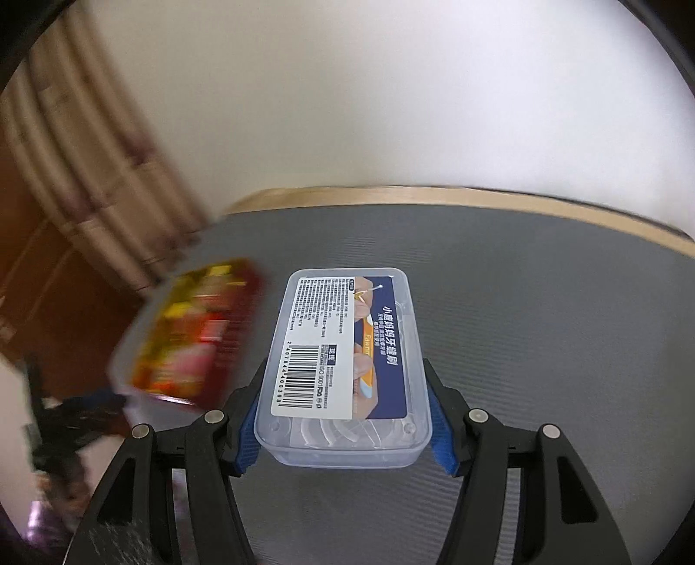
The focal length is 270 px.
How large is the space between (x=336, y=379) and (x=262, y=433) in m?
0.03

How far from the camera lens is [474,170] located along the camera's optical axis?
15.45 inches

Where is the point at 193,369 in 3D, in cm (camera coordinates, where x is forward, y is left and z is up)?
(32.7, 21.8, -10.5)

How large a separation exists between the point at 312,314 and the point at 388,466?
2.69 inches

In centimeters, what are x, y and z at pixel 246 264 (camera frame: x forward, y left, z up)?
(38.1, 15.1, 4.6)

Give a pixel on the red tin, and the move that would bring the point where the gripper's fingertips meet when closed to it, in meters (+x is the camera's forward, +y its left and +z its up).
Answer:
[191, 335], offset (0.235, 0.243, -0.026)

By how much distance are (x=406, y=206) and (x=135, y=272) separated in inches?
34.20

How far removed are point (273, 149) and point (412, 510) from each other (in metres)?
0.68

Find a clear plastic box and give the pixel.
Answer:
(343, 361)

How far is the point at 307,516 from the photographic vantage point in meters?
0.18

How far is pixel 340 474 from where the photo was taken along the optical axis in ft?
0.67

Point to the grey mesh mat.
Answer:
[543,330]

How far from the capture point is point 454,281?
30.1 cm

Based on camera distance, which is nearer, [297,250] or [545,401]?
[545,401]

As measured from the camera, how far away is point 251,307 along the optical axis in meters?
0.37

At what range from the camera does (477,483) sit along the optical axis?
49 mm

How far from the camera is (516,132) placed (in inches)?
11.81

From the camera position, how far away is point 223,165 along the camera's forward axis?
2.110 ft

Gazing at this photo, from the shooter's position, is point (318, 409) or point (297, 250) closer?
point (318, 409)

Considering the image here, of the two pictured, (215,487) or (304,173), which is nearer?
(215,487)
